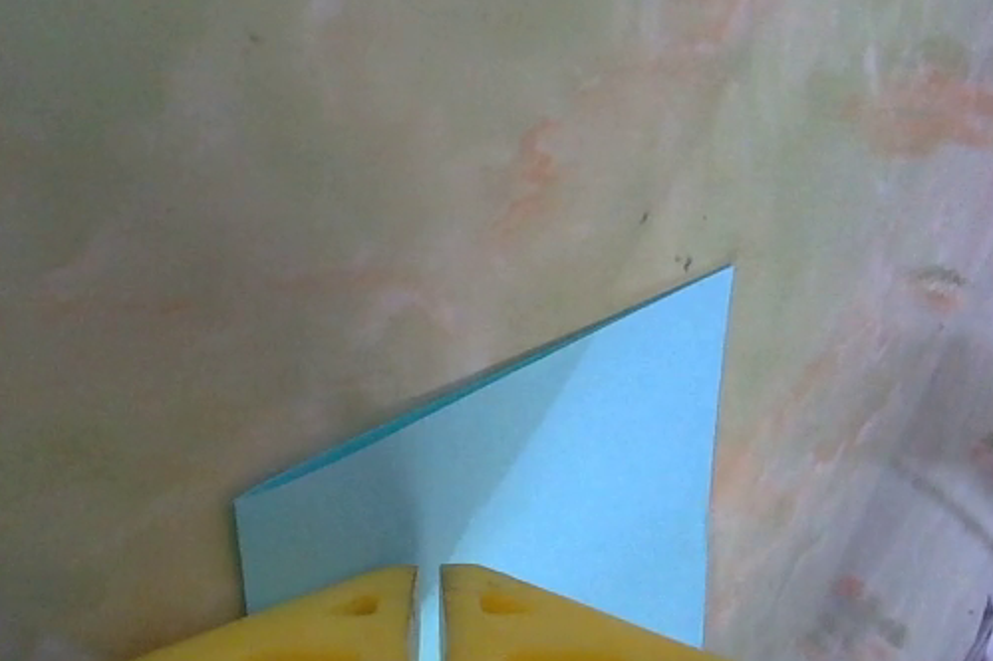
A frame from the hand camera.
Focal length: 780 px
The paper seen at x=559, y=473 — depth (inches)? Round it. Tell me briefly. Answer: Roughly 4 in.
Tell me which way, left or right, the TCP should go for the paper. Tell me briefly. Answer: The paper? right.
